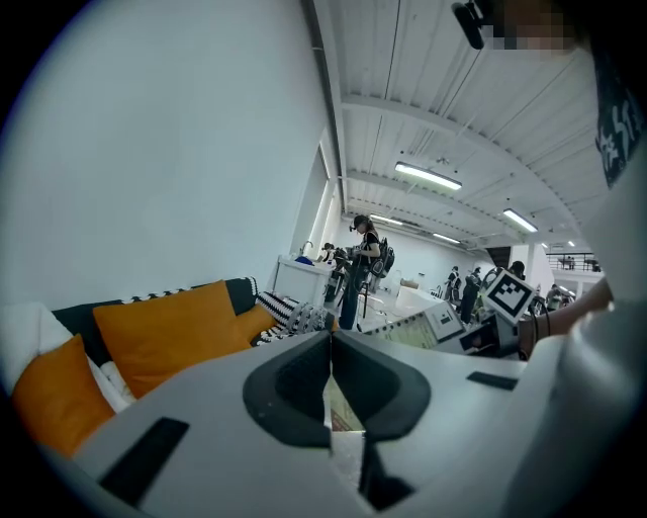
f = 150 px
### So which is further, the point at x=454, y=321 or the point at x=253, y=202? Return JSON.
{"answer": "point at x=253, y=202"}

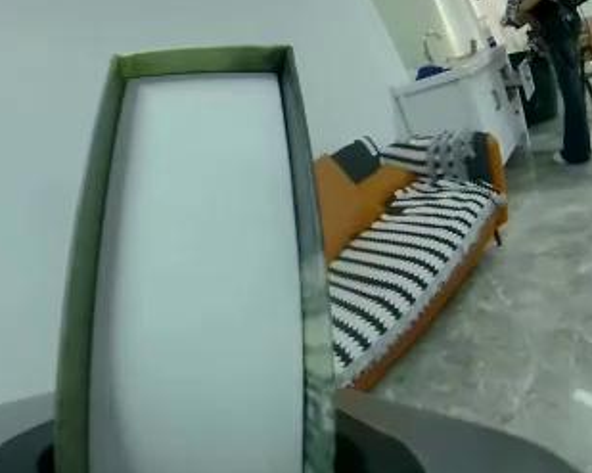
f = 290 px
### So which is further, the point at x=397, y=366 or the point at x=422, y=115? Return JSON.
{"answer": "point at x=422, y=115"}

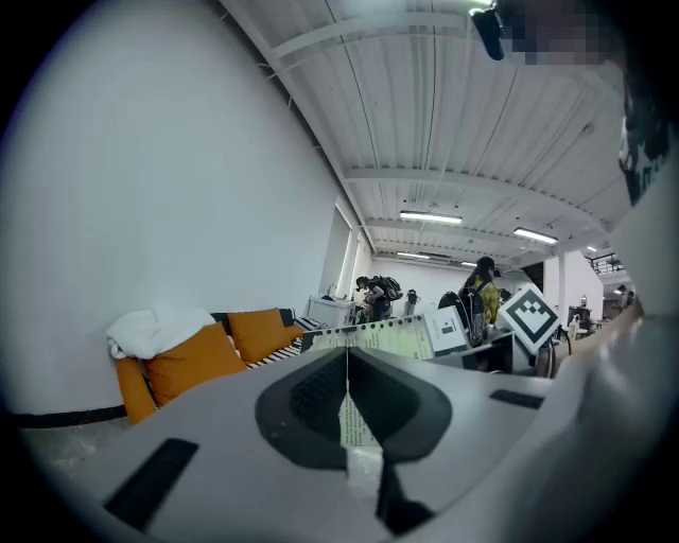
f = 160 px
### So which is further, the point at x=434, y=138 or the point at x=233, y=224? Return JSON.
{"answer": "point at x=434, y=138"}

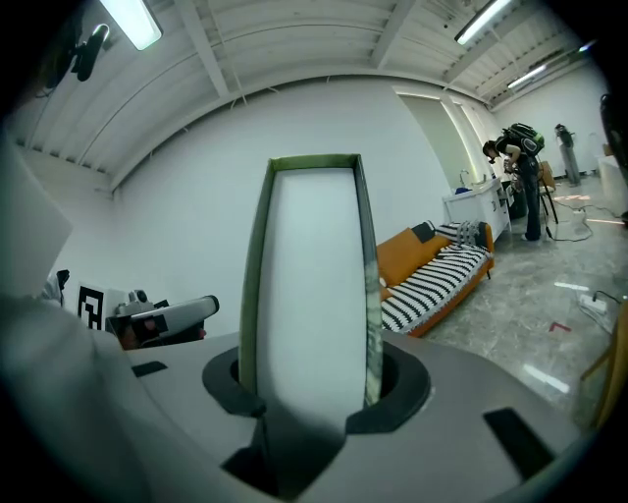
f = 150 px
### So which is further, the point at x=343, y=122 or the point at x=424, y=279? Return JSON.
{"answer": "point at x=343, y=122"}

